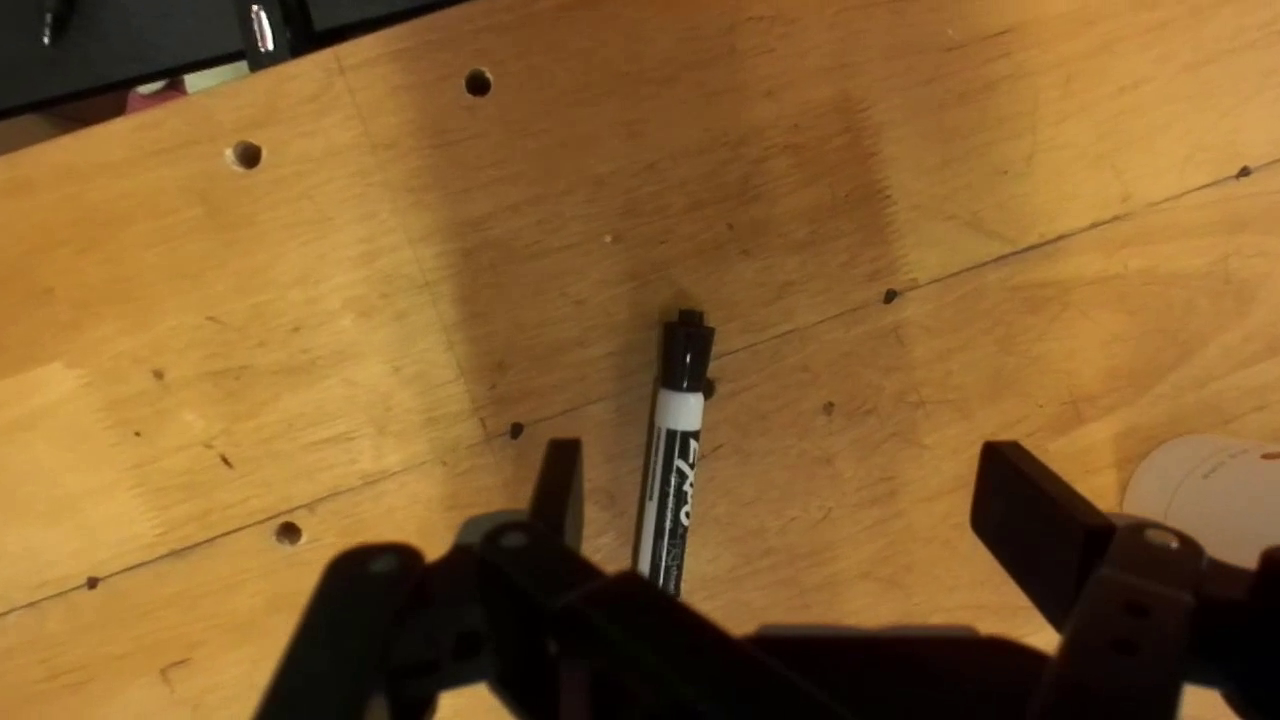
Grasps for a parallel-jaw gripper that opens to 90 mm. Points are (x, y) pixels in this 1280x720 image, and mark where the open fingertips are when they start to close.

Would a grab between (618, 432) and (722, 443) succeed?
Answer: Yes

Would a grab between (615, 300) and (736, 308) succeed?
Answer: No

